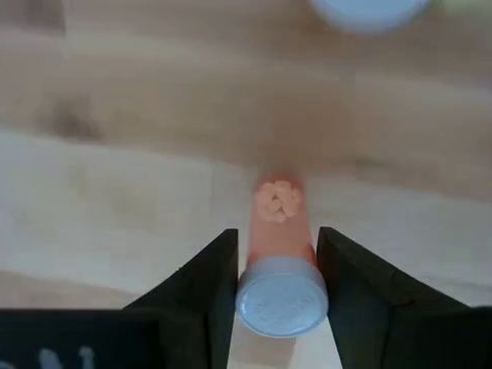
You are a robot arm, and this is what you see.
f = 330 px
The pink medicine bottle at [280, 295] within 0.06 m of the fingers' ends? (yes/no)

Yes.

